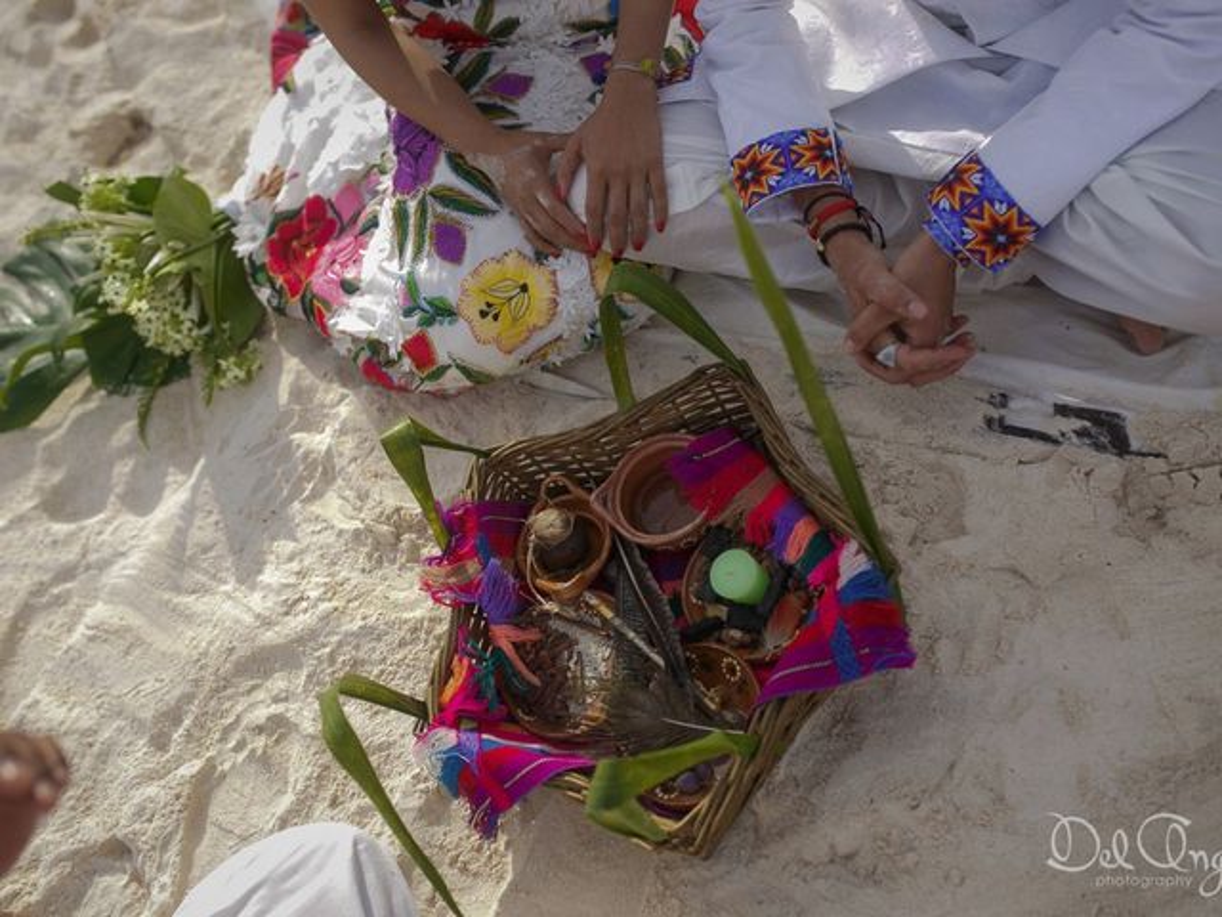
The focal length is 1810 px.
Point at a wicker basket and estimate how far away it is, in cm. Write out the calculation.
Position in the image: (592, 469)
Edge pixels: (638, 404), (715, 847)
Size in pixels = √((715 - 638)² + (847 - 404)²) = 450 px
Real size ≈ 42.9 cm
Depth = focal length × real size / size in pixels = 1810 × 42.9 / 450 = 172.6 cm
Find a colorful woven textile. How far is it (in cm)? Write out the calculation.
Position in the image: (814, 554)
Edge pixels: (705, 436), (875, 671)
Size in pixels = √((875 - 705)² + (671 - 436)²) = 290 px
Real size ≈ 25.6 cm
Depth = focal length × real size / size in pixels = 1810 × 25.6 / 290 = 159.8 cm
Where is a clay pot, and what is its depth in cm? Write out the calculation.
Position in the image: (571, 549)
Edge pixels: (560, 600), (569, 480)
Size in pixels = √((569 - 560)² + (600 - 480)²) = 120 px
Real size ≈ 11.7 cm
Depth = focal length × real size / size in pixels = 1810 × 11.7 / 120 = 176.5 cm
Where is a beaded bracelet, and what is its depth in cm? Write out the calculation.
Position in the image: (856, 226)
Edge pixels: (816, 245), (879, 222)
Size in pixels = √((879 - 816)² + (245 - 222)²) = 67 px
Real size ≈ 6.5 cm
Depth = focal length × real size / size in pixels = 1810 × 6.5 / 67 = 175.6 cm
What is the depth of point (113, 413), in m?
2.207
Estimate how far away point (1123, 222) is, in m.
1.687
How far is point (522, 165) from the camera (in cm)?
188.2
